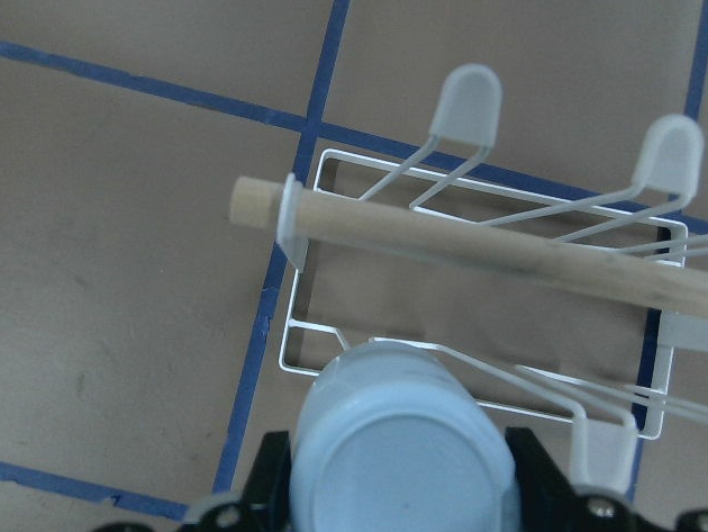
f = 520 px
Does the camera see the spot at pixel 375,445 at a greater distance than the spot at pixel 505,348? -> no
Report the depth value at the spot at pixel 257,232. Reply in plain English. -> About 313 millimeters.
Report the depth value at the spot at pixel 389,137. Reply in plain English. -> Maybe 322 millimeters.
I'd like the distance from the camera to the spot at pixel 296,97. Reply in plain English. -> Estimated at 321 millimeters.
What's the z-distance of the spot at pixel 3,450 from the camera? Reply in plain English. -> 297 millimeters or so.
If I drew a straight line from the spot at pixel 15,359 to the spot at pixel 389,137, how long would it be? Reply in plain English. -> About 255 millimeters apart.
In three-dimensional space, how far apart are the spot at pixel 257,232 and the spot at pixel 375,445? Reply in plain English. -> Just about 197 millimeters.
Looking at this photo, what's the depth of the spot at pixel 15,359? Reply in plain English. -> The depth is 301 millimeters.
